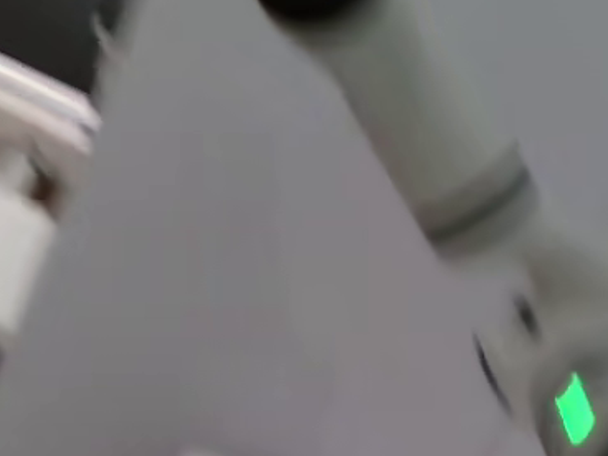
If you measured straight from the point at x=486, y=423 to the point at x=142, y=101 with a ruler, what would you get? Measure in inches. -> 13.9 in
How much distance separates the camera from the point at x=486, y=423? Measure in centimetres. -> 74.7 cm
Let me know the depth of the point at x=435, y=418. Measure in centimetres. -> 75.0 cm
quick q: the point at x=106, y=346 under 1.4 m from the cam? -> yes
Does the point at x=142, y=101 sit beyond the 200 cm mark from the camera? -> no
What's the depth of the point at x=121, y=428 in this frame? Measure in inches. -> 30.5 in
